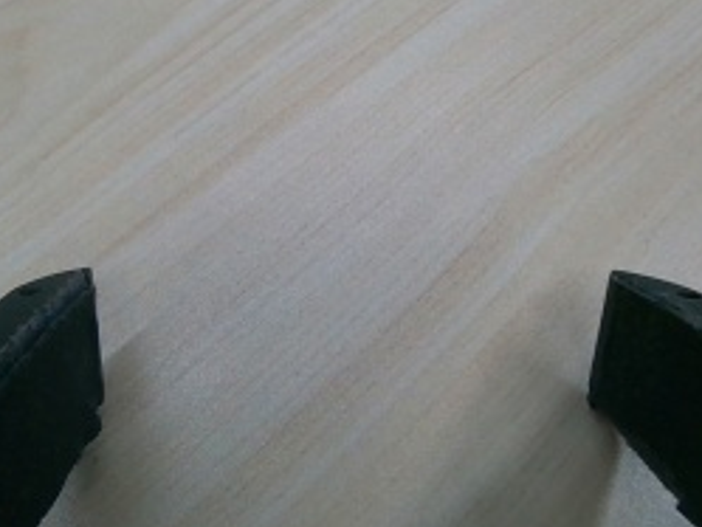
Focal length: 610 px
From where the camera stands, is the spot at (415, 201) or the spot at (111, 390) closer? The spot at (111, 390)
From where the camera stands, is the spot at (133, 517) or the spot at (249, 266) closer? The spot at (133, 517)
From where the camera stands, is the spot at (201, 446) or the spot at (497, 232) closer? The spot at (201, 446)
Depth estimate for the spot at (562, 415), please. Roughly 11.5 centimetres
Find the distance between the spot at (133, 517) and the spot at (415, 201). Roughly 8.3 centimetres
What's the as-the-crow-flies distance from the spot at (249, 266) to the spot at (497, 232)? Roughly 5.2 centimetres
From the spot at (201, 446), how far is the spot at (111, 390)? Roughly 2.1 centimetres
